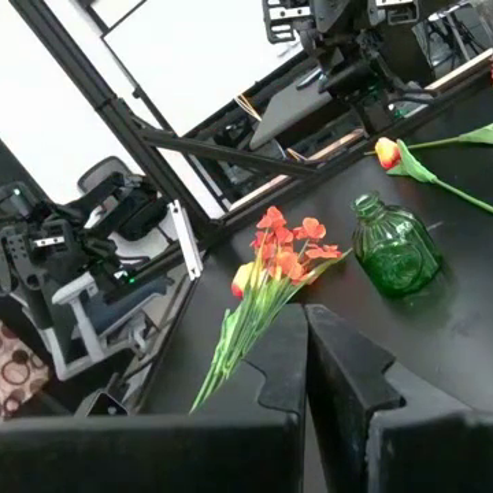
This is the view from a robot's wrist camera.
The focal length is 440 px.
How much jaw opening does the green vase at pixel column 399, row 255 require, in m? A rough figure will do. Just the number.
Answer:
0.06
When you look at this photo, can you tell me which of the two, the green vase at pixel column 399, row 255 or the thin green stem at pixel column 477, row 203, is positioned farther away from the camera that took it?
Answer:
thin green stem
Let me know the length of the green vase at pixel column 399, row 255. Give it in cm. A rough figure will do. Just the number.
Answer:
9
